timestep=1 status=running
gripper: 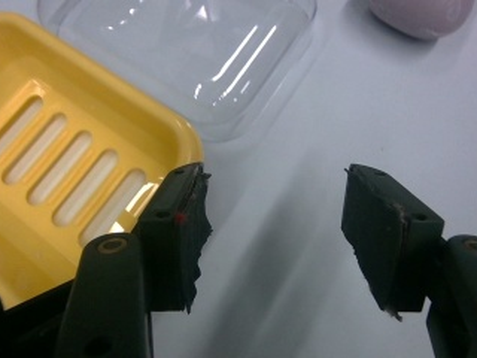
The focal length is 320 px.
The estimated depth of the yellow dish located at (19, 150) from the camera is 16.1 cm.
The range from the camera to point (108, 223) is 14.9 cm.
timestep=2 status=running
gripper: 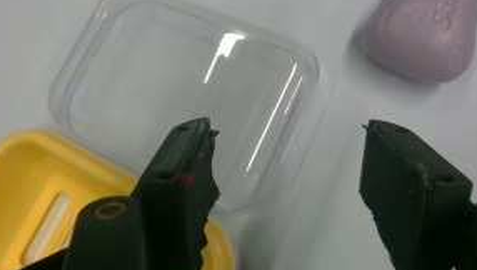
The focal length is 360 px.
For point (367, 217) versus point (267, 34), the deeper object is point (267, 34).
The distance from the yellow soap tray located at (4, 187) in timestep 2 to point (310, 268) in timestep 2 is 15.7 cm.
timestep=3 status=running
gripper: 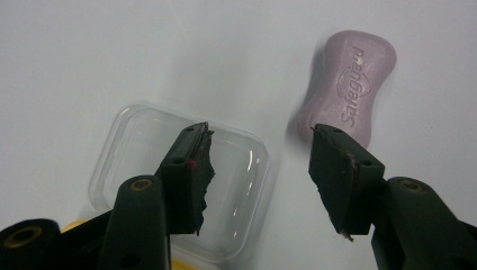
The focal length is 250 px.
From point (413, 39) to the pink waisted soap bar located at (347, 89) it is 8.7 cm.
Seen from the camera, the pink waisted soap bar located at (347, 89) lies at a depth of 16.3 cm.
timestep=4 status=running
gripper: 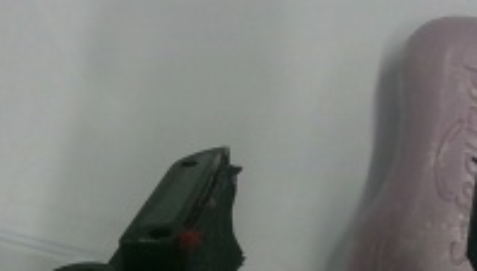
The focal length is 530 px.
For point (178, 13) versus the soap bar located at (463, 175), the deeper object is point (178, 13).
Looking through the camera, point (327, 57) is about 18.2 cm away.
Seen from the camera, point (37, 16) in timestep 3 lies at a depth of 25.3 cm.
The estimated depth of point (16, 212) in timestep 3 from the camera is 21.9 cm.
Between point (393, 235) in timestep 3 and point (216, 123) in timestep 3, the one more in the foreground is point (393, 235) in timestep 3.
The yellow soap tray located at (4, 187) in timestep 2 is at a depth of 18.4 cm.
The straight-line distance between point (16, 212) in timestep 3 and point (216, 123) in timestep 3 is 20.0 cm.
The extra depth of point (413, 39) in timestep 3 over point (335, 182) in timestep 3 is 11.2 cm.
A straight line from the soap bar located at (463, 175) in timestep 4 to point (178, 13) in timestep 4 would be 11.6 cm long.
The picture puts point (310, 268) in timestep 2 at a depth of 17.4 cm.
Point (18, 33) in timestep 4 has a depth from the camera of 20.9 cm.
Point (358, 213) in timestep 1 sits 9.1 cm from the camera.
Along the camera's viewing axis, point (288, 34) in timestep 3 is 21.0 cm out.
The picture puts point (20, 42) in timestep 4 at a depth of 20.8 cm.
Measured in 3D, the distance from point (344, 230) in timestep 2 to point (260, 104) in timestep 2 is 7.8 cm.
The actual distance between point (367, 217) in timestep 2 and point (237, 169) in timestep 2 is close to 7.0 cm.
